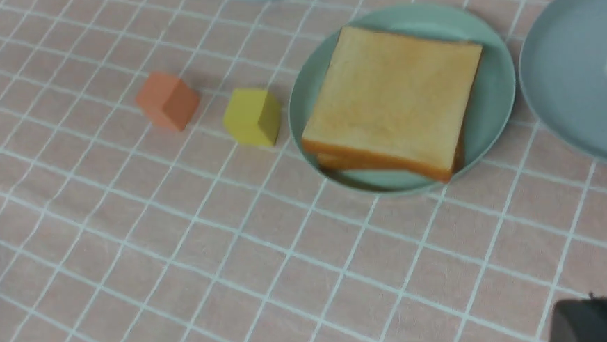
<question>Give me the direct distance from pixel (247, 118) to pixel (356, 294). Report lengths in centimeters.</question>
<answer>17.3 cm</answer>
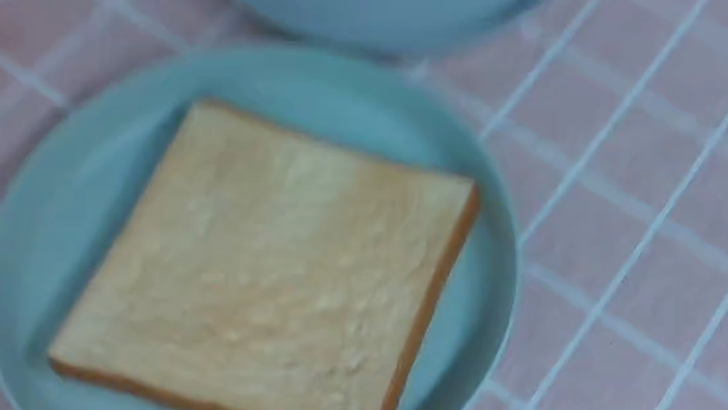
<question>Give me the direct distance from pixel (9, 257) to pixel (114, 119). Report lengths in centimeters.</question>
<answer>6.9 cm</answer>
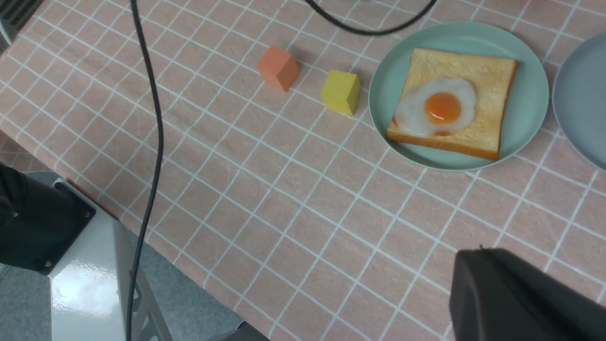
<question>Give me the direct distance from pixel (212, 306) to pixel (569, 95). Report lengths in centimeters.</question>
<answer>113.9 cm</answer>
